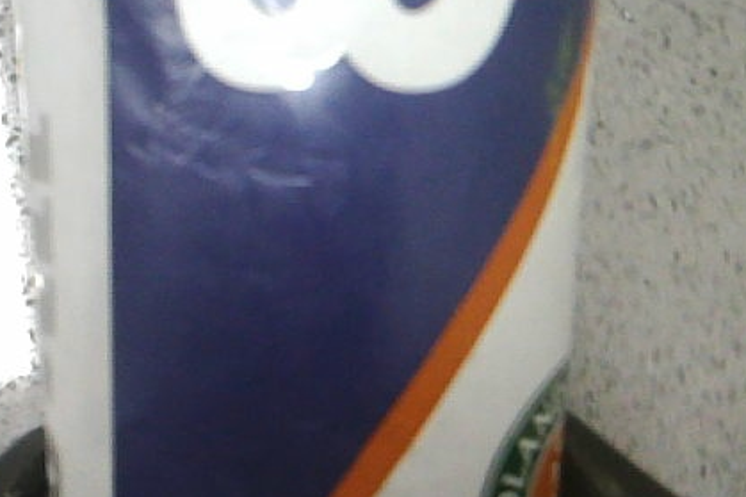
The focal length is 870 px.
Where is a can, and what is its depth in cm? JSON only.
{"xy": [305, 50], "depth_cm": 7.3}
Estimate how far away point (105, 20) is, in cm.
7.3
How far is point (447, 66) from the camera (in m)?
0.076
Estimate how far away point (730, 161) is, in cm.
20.4
